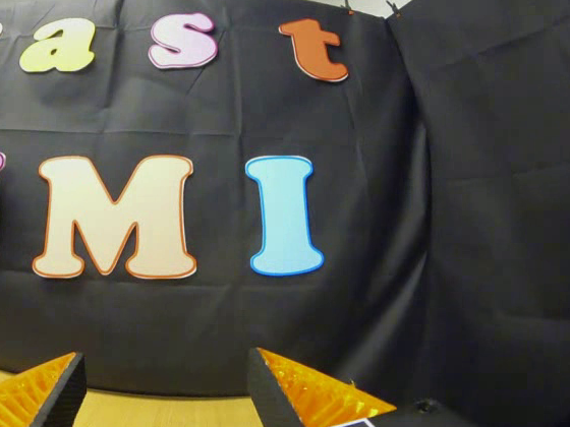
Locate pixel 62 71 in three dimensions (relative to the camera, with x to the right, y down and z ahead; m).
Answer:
(-0.545, -0.439, 0.631)

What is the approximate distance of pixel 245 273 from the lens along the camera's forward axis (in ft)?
2.277

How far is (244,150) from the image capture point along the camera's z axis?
751 millimetres

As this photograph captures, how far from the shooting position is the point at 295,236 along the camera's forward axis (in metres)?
0.744

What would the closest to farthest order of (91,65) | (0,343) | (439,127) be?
(0,343) → (91,65) → (439,127)

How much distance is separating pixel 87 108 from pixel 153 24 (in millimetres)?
370

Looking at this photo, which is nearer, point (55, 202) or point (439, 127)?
point (55, 202)

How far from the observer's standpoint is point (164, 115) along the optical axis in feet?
2.306

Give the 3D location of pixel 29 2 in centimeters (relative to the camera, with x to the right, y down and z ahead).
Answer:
(-77.1, -85.7, 62.5)

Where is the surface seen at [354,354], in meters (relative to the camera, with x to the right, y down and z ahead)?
(0.216, 0.413, 0.793)

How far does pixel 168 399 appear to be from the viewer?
0.613 metres

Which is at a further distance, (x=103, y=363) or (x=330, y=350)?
(x=330, y=350)

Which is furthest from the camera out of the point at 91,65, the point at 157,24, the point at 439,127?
the point at 439,127

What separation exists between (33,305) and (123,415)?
347 mm

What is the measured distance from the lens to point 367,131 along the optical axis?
869 mm

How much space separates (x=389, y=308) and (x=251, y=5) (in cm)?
109.1

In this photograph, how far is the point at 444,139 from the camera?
872 mm

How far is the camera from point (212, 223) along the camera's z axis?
2.265 ft

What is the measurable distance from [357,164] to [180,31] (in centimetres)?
63.8

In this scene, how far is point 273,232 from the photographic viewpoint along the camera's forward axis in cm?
72.9

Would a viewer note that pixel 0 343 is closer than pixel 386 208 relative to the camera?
Yes

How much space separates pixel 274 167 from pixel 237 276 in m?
0.294

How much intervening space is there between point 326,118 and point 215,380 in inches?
30.69
